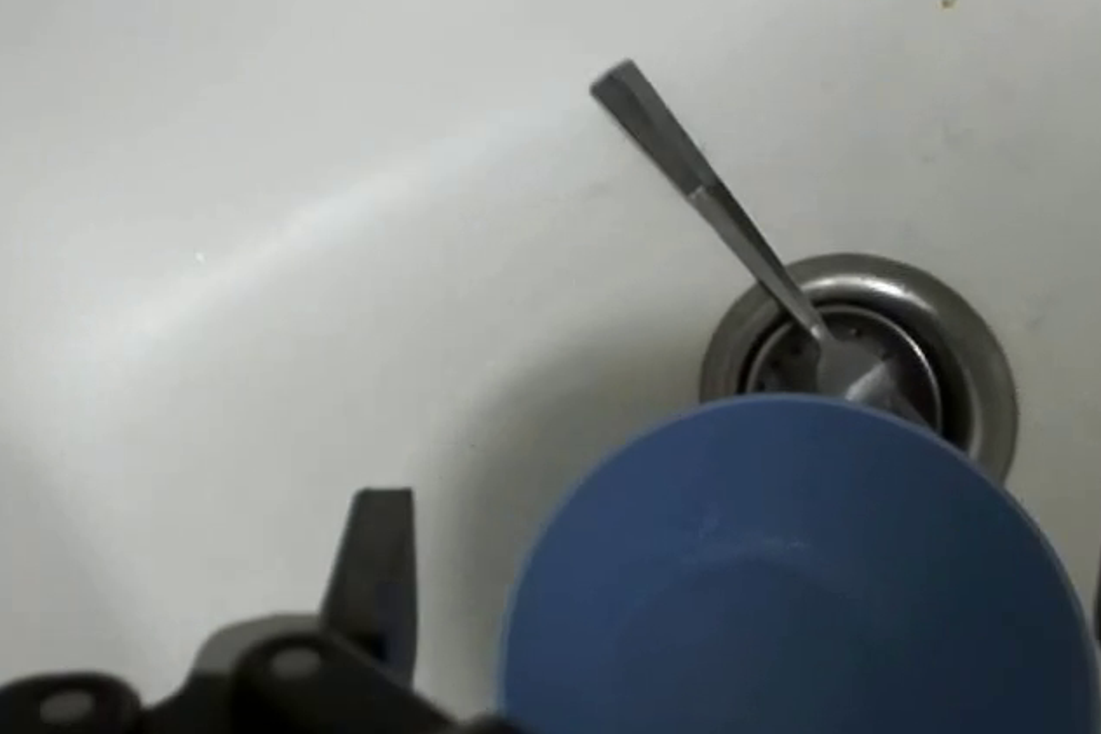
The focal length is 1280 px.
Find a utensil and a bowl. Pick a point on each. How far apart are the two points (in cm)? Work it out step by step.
Utensil: at (695, 173), depth ≈ 46.9 cm
Bowl: at (793, 602), depth ≈ 42.8 cm
Difference across the image ≈ 15.3 cm
Depth difference = 46.9 - 42.8 = 4.1 cm
Total distance = sqrt(difference across the image^2 + depth difference^2) = sqrt(15.3^2 + 4.1^2) = 15.8 cm
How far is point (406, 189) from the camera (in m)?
0.460
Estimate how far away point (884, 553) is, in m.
0.413
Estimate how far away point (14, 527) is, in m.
0.377
